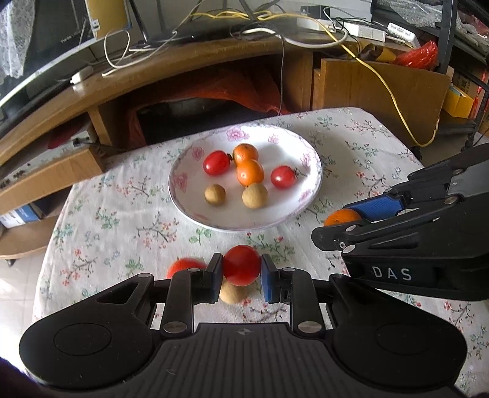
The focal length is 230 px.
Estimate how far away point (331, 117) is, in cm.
36.3
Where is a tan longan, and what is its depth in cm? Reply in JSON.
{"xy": [231, 292], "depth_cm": 18.4}
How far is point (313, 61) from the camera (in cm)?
41.1
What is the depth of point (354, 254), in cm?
9.9
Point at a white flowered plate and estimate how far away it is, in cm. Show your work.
Pixel: (189, 171)
Opposite edges: (169, 189), (324, 165)
Span in pixels = √((324 - 169)² + (189 - 165)²) = 157 px
Real span ≈ 17.9 cm
Depth = focal length × real span / span in pixels = 230 × 17.9 / 157 = 26.2 cm
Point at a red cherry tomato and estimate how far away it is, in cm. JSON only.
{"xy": [241, 265], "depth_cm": 13.9}
